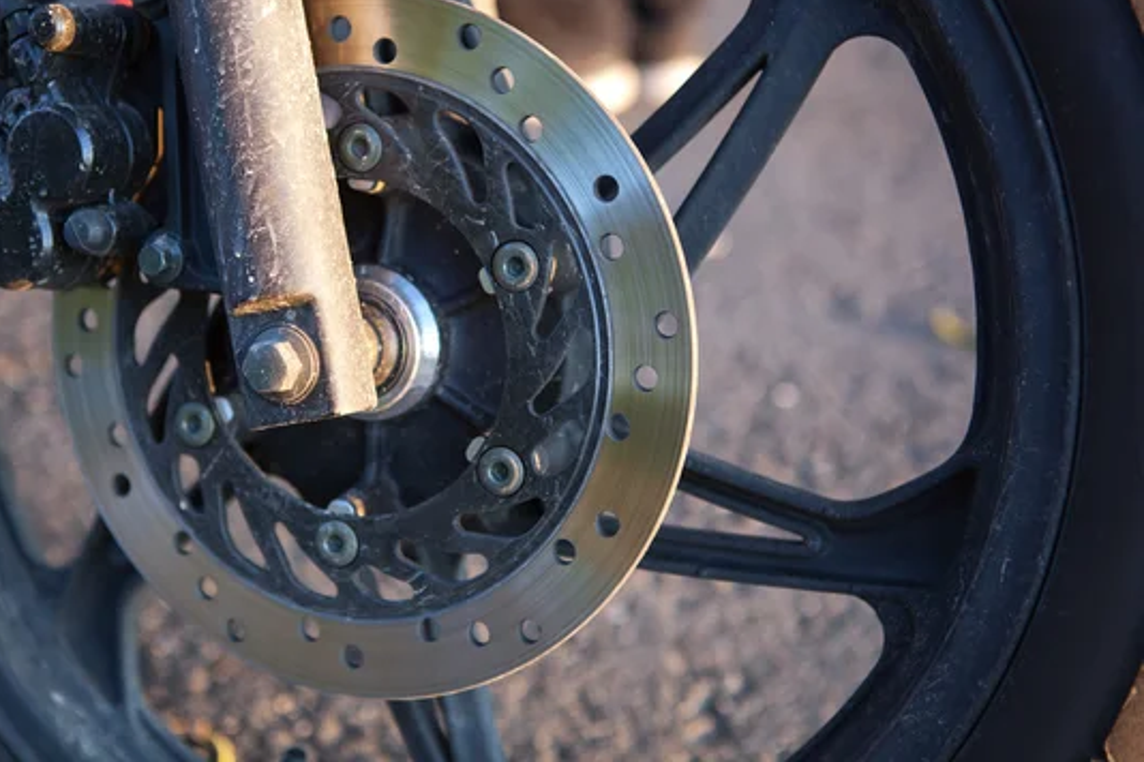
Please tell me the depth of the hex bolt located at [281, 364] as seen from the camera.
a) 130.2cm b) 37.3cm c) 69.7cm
c) 69.7cm
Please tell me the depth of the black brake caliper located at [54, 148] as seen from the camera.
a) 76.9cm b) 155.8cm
a) 76.9cm
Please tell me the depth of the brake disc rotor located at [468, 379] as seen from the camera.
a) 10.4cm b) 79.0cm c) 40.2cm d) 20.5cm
b) 79.0cm
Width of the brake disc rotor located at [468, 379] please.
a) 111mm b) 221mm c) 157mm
b) 221mm
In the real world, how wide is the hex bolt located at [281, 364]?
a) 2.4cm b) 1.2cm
a) 2.4cm
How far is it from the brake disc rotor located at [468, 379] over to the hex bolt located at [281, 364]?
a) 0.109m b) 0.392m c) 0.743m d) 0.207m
a) 0.109m
